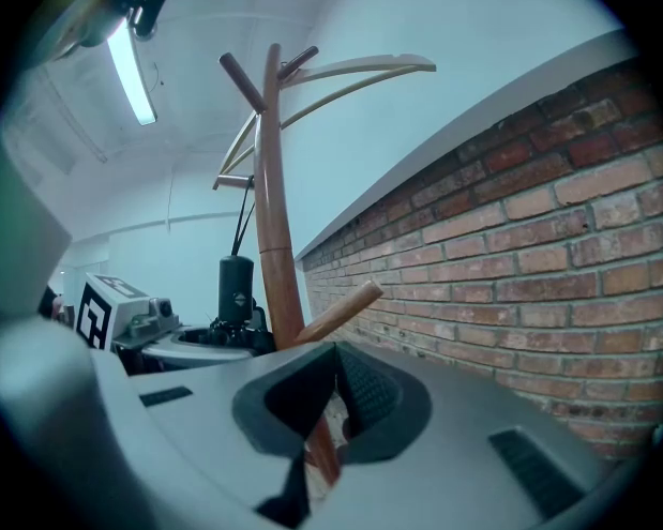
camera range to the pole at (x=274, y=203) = 15.0cm.
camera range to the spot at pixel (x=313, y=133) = 74.2cm.
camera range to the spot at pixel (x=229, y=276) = 13.5cm.
